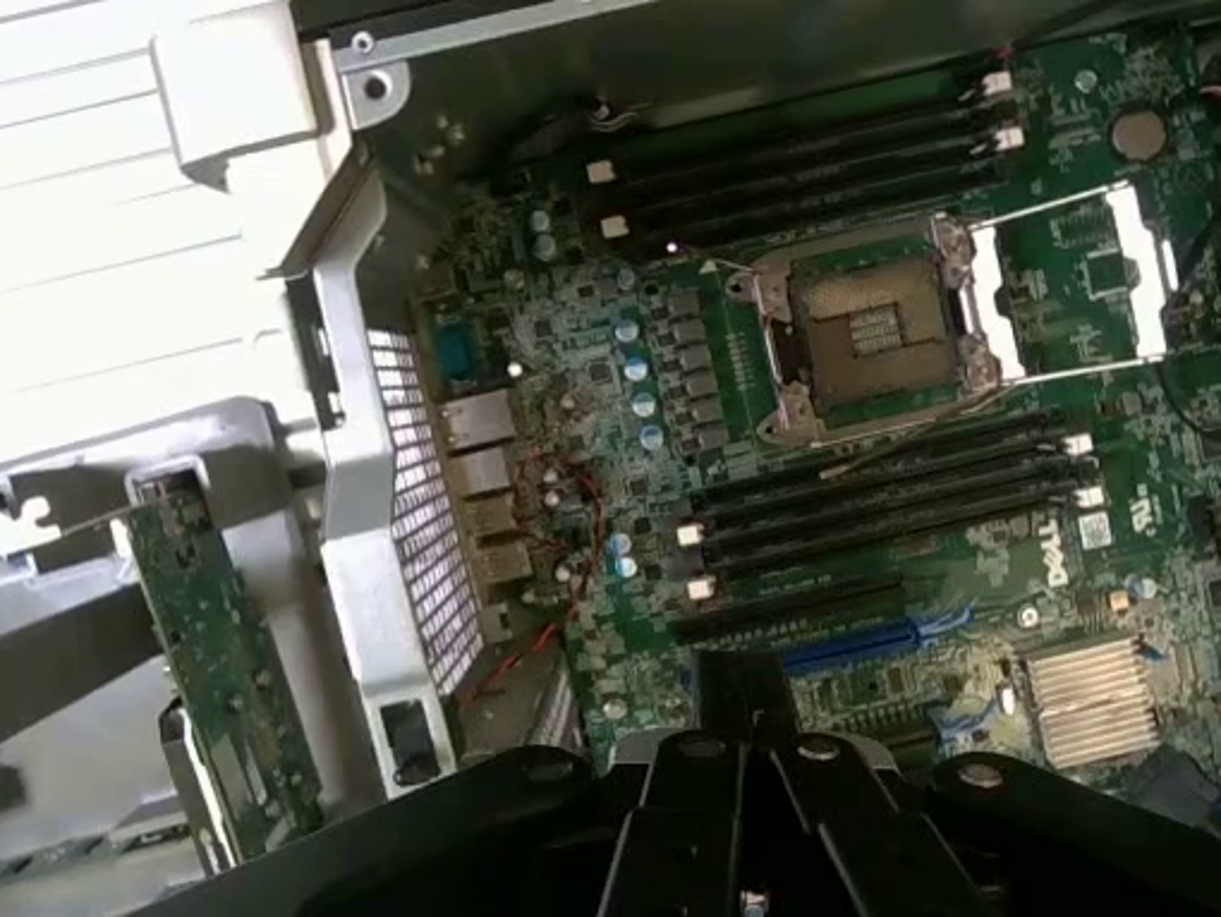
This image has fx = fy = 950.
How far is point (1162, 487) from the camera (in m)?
0.358
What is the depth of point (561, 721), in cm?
32.4
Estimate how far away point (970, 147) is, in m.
0.348
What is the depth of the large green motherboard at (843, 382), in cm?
36.2
